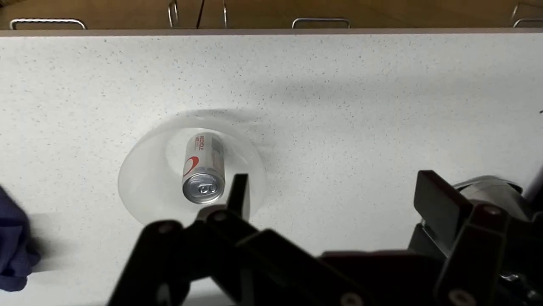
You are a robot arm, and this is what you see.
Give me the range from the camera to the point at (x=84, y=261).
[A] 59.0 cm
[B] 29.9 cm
[A]
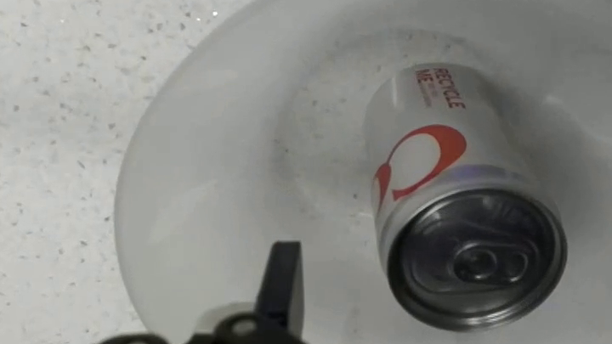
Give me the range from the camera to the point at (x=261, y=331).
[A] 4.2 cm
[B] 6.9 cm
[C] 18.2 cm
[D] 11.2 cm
[D]
